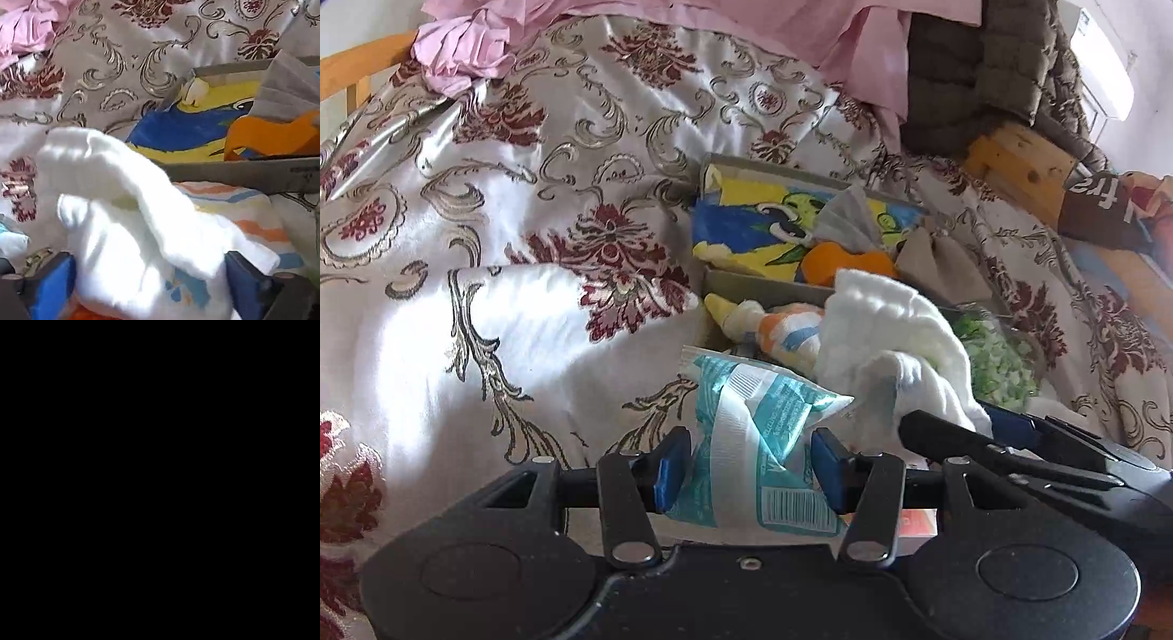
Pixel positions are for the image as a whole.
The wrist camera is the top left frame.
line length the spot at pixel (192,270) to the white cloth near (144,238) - 22mm
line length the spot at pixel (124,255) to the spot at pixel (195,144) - 282mm
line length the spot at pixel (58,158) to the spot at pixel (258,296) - 98mm
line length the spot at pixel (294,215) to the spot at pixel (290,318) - 203mm
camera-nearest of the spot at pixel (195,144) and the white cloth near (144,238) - the white cloth near (144,238)
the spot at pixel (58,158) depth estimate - 153mm
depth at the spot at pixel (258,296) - 94mm
